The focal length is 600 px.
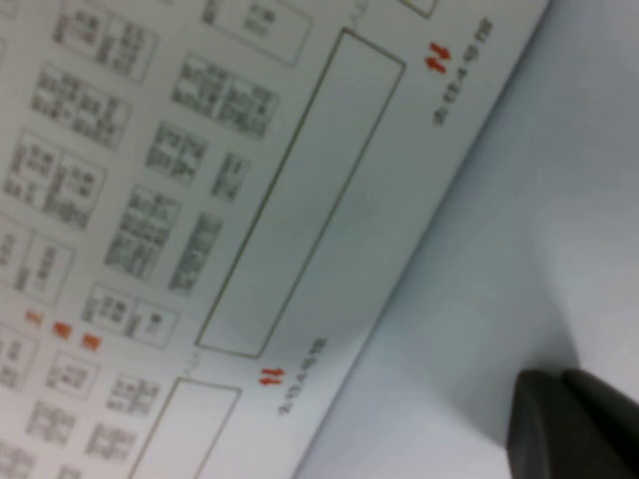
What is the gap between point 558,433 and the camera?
3.57 inches

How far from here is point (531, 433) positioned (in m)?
0.10

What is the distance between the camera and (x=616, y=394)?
0.340 feet

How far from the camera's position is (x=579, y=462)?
0.271ft

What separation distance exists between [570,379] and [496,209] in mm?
34

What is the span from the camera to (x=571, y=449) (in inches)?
3.39

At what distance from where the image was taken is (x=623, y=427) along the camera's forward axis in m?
0.09

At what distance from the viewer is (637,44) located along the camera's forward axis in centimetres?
11.0

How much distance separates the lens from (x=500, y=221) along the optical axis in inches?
4.70

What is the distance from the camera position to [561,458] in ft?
0.28

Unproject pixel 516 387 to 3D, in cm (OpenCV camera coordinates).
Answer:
(3.8, 2.6, 11.6)

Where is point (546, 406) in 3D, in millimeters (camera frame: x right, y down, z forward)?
(37, 25, 99)

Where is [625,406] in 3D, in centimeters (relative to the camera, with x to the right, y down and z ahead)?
(5.0, 2.5, 9.9)
